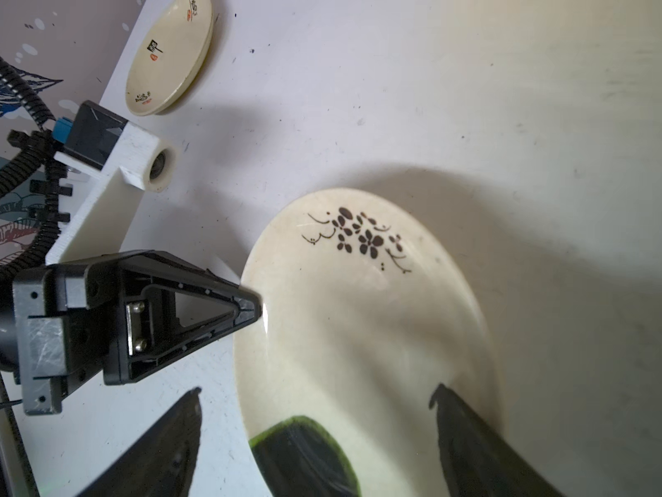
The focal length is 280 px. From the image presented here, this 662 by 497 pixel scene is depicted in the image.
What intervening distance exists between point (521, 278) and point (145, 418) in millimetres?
274

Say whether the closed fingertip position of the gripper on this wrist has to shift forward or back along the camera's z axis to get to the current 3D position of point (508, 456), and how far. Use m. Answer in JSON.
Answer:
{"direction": "back", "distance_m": 0.027}

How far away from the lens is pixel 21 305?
0.390 feet

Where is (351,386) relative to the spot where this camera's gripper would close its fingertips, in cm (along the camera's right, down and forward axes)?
(1.4, 1.5, 4.5)

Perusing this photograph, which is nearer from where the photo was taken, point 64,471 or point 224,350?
point 224,350

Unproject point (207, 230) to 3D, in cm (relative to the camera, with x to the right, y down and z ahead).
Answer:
(-10.5, -1.5, 23.1)

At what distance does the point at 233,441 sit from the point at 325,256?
0.13m

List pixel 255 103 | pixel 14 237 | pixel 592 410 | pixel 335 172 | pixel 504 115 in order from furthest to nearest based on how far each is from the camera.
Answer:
1. pixel 14 237
2. pixel 255 103
3. pixel 335 172
4. pixel 504 115
5. pixel 592 410

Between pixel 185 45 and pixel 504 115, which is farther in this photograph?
pixel 185 45

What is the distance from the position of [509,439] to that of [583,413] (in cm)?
2.8

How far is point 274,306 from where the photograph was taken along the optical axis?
0.17 m

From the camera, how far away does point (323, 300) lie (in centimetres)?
15.5

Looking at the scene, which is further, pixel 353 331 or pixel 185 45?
pixel 185 45

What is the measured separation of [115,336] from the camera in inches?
5.71

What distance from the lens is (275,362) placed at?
0.545 ft

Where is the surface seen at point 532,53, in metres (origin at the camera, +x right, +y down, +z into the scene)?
(0.105, -0.095, 0.150)

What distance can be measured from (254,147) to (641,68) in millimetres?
225

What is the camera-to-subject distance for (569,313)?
0.12 meters

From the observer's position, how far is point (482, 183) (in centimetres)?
14.5

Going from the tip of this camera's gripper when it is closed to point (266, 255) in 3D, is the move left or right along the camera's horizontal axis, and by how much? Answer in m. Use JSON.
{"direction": "left", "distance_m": 0.036}

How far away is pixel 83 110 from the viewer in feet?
0.48

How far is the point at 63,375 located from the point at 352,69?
23.6cm

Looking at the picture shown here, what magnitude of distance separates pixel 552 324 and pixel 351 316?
8.5cm

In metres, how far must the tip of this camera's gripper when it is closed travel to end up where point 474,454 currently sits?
0.05

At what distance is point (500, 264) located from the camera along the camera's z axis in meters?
0.13

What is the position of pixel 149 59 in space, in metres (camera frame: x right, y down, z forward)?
(-0.237, -0.229, 0.349)

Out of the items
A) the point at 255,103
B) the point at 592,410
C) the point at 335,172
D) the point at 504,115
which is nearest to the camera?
the point at 592,410
